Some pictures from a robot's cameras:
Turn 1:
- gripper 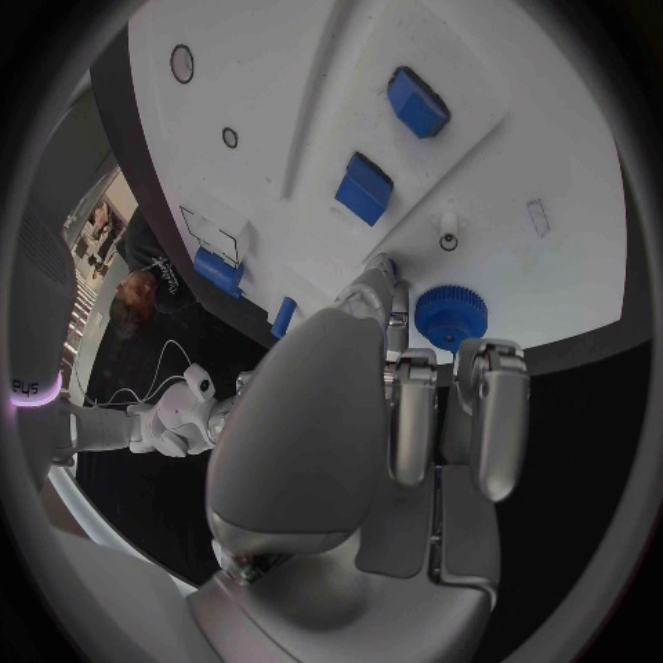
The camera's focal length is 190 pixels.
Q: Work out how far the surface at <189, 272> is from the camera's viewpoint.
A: ~36.1 cm
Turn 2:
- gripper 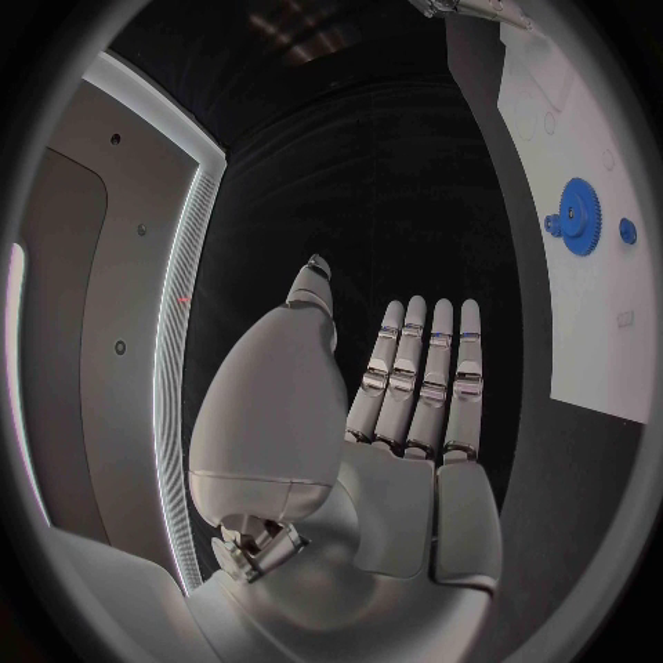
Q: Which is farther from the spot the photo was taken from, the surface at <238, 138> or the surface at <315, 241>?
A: the surface at <238, 138>
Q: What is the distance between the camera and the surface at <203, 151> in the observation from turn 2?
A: ~86.1 cm
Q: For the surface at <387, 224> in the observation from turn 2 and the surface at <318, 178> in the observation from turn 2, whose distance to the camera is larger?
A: the surface at <318, 178> in the observation from turn 2
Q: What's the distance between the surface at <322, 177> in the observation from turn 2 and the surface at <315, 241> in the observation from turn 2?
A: ~23.4 cm
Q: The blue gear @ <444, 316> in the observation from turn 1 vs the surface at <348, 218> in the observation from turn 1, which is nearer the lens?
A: the surface at <348, 218> in the observation from turn 1
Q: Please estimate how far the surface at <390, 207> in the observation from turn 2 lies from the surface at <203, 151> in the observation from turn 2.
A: ~129.3 cm
